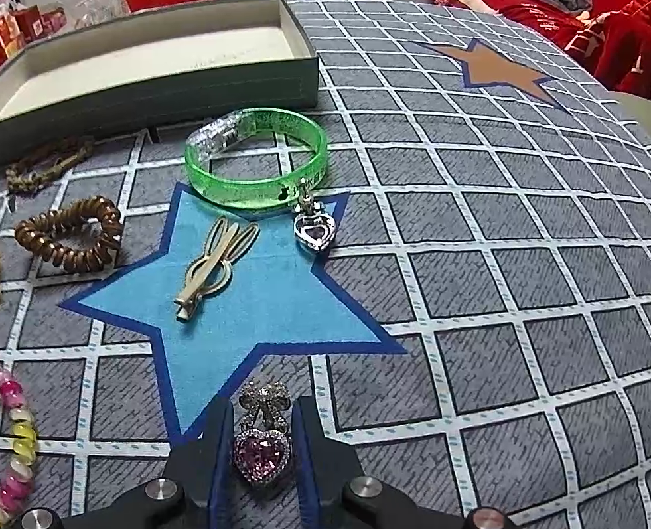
Prompt: How far does the camera sit from the gold hair clip at x=214, y=269? I need it in mm.
Response: 164 millimeters

Prompt: distance from camera to the pink heart brooch at x=263, y=449? I need it in mm.
Response: 112 millimeters

Prompt: What's the camera's distance to the surface at x=292, y=167? I need it in mm.
Response: 210 millimeters

Prompt: i need the depth for the counter at x=535, y=267
I need it in mm.
Response: 177 millimeters

Prompt: What's the depth of the surface at x=508, y=474 in this frame? I need it in mm.
Response: 117 millimeters

Prompt: How far is the counter at x=535, y=267 to the pink heart brooch at x=263, y=449? I need it in mm.
Response: 146 millimeters

